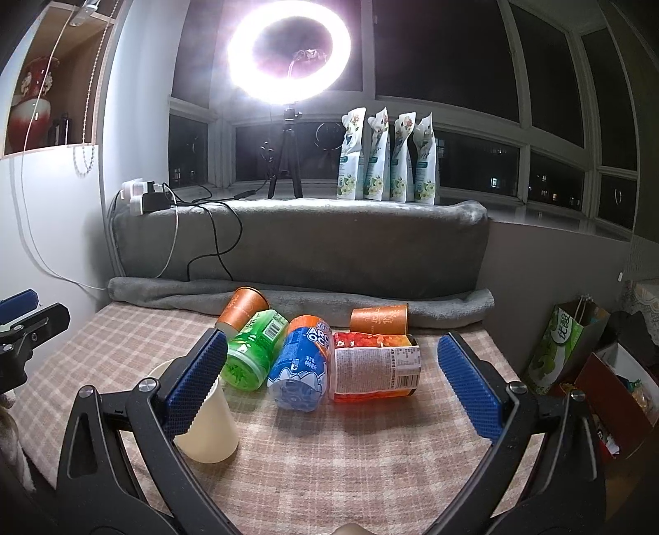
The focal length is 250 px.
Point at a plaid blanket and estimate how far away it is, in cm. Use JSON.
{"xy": [385, 465], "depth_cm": 18.6}
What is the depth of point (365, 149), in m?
0.580
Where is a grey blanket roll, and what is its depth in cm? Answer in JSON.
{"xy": [197, 296], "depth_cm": 45.0}
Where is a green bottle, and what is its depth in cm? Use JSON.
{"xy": [252, 352], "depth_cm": 28.2}
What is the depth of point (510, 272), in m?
0.438
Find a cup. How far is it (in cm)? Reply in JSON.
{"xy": [378, 320], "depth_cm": 35.5}
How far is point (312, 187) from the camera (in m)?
1.193
